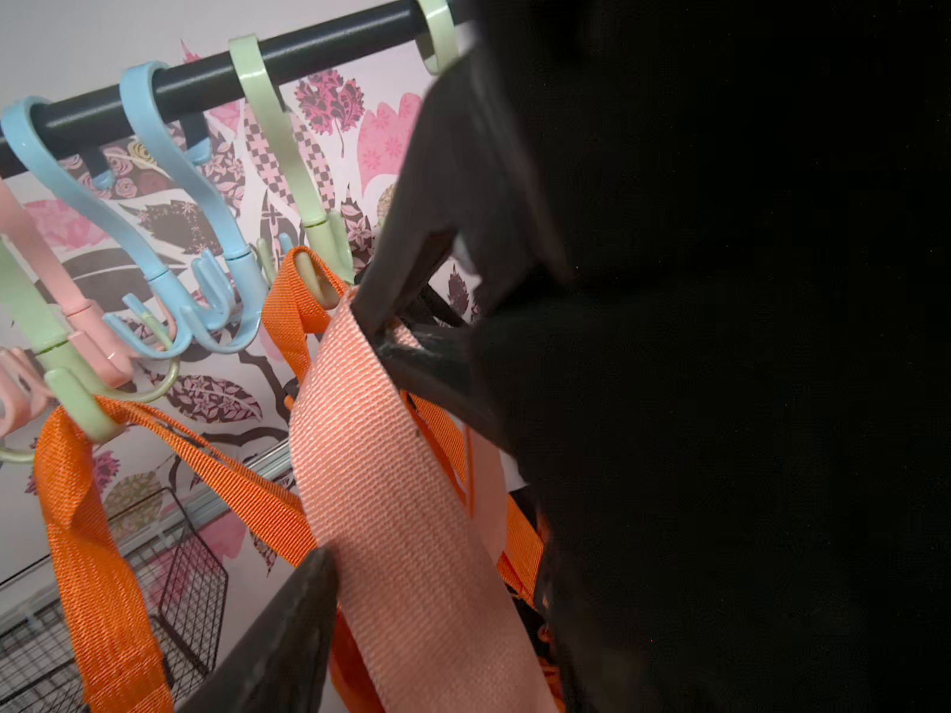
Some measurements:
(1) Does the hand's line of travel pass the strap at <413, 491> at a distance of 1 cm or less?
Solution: no
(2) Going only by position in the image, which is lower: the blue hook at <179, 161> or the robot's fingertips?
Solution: the robot's fingertips
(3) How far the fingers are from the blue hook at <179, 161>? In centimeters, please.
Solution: approximately 19.3 cm
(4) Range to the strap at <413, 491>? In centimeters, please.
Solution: approximately 8.9 cm
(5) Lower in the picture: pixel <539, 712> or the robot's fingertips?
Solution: pixel <539, 712>
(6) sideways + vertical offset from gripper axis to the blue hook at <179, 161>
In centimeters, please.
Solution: 11.7 cm to the left and 7.5 cm up
